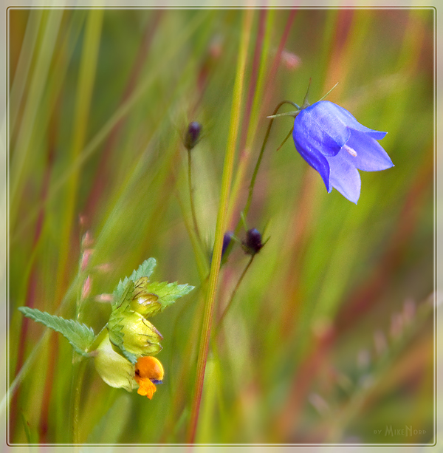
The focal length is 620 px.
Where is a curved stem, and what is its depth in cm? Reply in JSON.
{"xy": [259, 159], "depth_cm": 12.7}
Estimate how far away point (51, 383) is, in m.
0.143
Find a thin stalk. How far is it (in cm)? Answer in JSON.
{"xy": [219, 222], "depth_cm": 12.0}
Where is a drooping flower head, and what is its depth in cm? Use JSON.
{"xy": [338, 146], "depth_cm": 12.7}
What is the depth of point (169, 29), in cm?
18.8
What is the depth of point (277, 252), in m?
0.184
